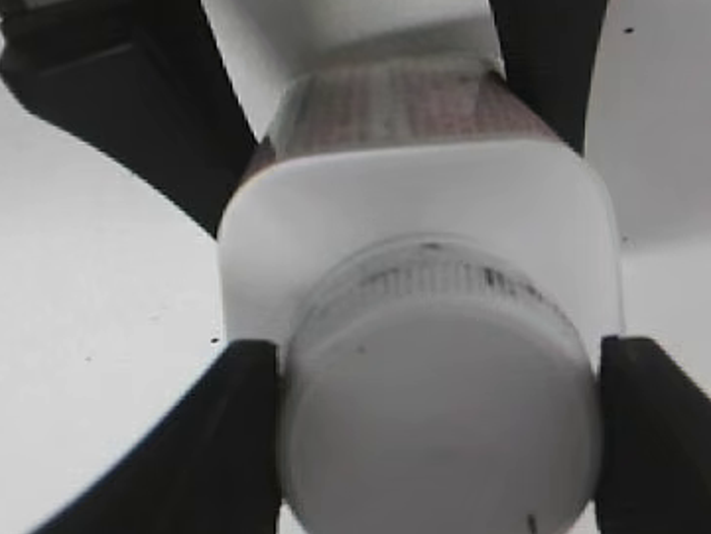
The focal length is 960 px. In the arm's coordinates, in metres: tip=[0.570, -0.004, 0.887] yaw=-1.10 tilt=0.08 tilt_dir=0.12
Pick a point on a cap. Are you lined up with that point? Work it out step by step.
Cap: at (438, 452)
Spot straight below the gripper: (442, 413)
Error right in the picture ≈ -0.001 m
Error up in the picture ≈ 0.002 m
Picture right, in the arm's axes = (cos(yaw), sin(yaw)) = (cos(-1.10), sin(-1.10)) = (0.454, -0.891)
Picture up, in the arm's axes = (-sin(yaw), cos(yaw)) = (0.891, 0.454)
Move = error right · picture right + error up · picture up = -0.001 · (0.454, -0.891) + 0.002 · (0.891, 0.454) = (0.001, 0.002) m
New position = tip + move = (0.570, -0.004) + (0.001, 0.002) = (0.571, -0.002) m
Length of the move = √(0.001² + 0.002²) = 0.002 m
Lined up (within 0.02 m)? 0.002 < 0.02, so yes
